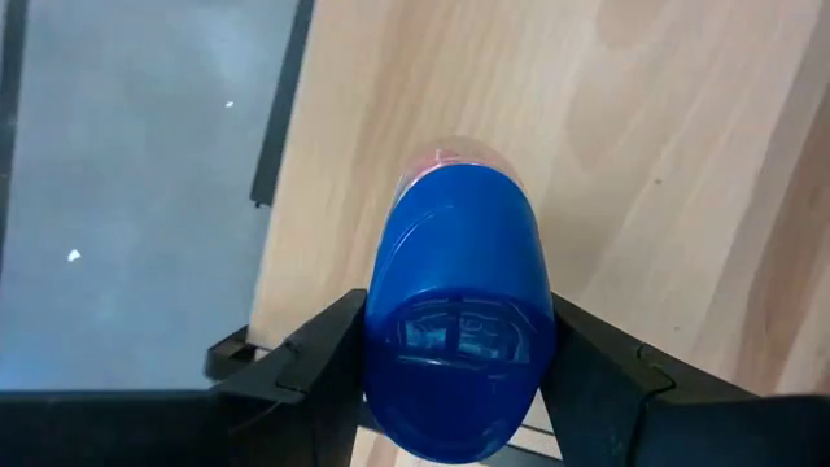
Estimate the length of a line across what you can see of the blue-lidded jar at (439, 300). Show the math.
Physical span ≈ 3.7 cm
Edges: (369, 299), (552, 304)
Span in pixels = √((552 - 369)² + (304 - 299)²) = 183 px
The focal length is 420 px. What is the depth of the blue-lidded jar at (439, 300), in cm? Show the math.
Depth = focal length × physical span / span in pixels = 420 × 3.7 / 183 = 8.5 cm
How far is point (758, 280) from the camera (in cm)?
16.9
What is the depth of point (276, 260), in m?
0.191
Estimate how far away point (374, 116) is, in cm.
17.7
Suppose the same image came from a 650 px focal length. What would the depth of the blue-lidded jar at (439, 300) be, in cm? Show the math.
Depth = focal length × physical span / span in pixels = 650 × 3.7 / 183 = 13.1 cm
